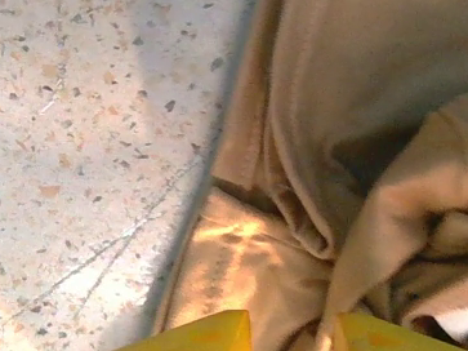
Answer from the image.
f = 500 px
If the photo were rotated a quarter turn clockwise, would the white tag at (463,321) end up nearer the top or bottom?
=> bottom
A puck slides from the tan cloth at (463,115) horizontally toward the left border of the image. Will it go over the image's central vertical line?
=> yes
